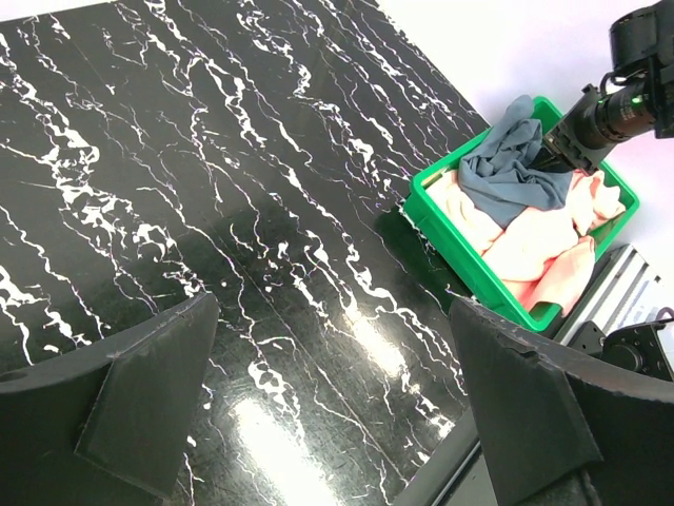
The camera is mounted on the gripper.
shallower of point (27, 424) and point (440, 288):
Point (27, 424).
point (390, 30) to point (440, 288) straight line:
19.1 in.
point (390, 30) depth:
28.6 in.
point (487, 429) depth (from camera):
4.6 in.
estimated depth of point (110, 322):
15.5 in.
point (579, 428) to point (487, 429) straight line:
1.9 in.
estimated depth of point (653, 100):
16.5 in.
